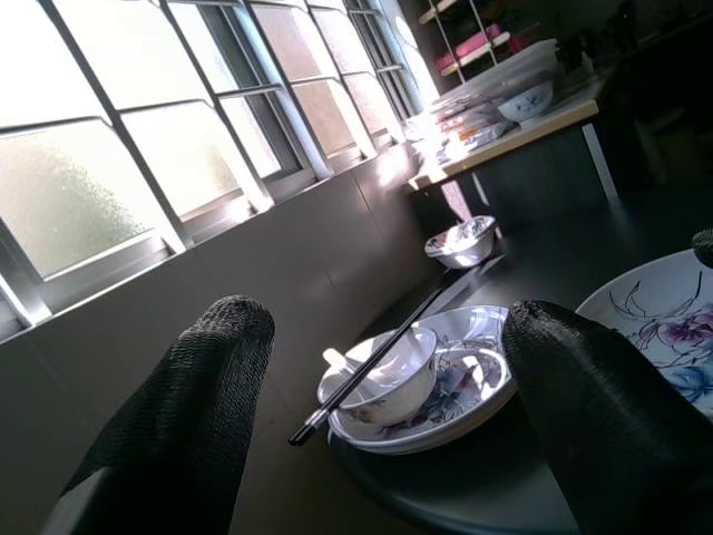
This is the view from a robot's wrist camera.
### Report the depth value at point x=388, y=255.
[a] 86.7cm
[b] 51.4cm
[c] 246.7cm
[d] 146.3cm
[a] 86.7cm

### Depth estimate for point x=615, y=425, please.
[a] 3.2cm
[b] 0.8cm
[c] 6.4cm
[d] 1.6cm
[c] 6.4cm

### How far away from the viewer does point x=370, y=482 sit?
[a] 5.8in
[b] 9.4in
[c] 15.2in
[c] 15.2in

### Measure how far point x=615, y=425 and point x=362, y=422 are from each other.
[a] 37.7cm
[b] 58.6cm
[a] 37.7cm

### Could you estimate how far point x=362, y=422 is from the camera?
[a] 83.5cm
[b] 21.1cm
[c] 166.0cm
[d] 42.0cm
[d] 42.0cm

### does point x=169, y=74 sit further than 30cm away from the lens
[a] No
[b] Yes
[b] Yes

